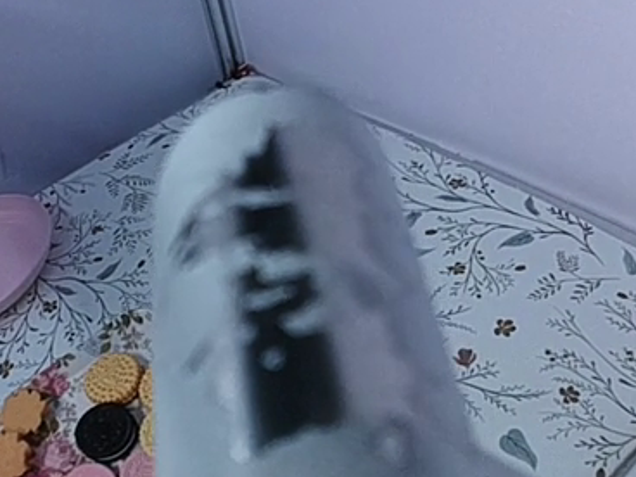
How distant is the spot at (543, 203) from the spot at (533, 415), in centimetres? The distance of the spot at (533, 415) from the spot at (543, 203) is about 21.6 centimetres.
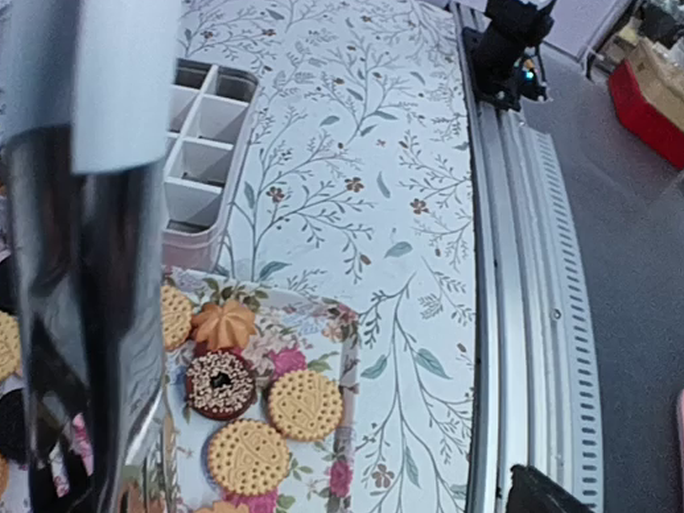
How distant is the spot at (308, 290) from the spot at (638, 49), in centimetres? The distance of the spot at (638, 49) from the spot at (308, 290) is about 82.0 centimetres.
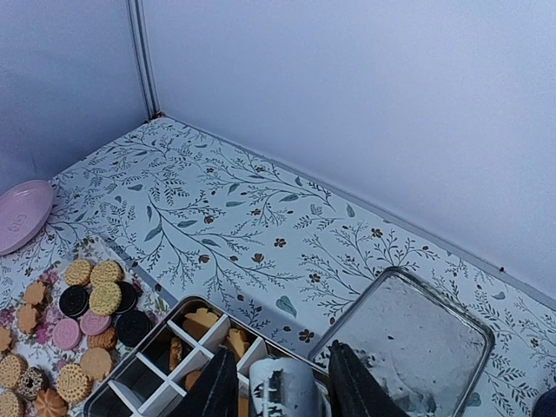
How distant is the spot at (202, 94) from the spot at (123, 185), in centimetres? The distance of the spot at (123, 185) from the spot at (202, 94) is about 25.9 centimetres.
